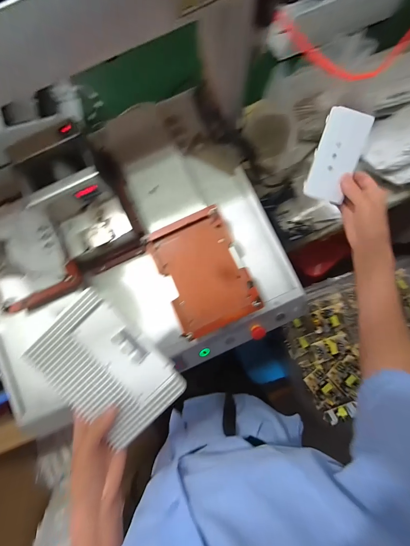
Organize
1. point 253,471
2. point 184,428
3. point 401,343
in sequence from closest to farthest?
point 253,471 → point 401,343 → point 184,428

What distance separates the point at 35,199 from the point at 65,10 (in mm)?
354

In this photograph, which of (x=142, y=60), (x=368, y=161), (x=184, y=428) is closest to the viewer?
(x=184, y=428)

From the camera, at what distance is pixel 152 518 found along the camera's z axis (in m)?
0.246

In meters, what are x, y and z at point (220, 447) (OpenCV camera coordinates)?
(0.024, 0.277, 0.396)

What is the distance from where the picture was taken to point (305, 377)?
0.696 m

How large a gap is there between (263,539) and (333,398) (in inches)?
22.75

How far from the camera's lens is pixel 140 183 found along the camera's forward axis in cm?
52.5

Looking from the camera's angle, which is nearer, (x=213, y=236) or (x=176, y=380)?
(x=176, y=380)

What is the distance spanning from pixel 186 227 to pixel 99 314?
24.1cm

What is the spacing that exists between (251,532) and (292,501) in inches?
1.64

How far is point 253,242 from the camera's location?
1.741 ft

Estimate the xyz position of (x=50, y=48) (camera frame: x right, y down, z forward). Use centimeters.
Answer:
(-28.5, -41.5, 46.0)

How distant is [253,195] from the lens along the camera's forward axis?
21.35 inches

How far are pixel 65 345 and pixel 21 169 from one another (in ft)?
0.998

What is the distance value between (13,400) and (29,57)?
25.94 inches

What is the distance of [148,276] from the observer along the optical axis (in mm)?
553

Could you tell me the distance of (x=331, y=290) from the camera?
31.20 inches

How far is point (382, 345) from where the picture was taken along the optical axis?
407 millimetres

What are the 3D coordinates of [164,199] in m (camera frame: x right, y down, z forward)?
(-0.085, -0.154, 0.519)

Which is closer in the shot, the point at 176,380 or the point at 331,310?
the point at 176,380

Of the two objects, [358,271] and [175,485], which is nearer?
[175,485]

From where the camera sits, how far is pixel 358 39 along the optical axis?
533mm
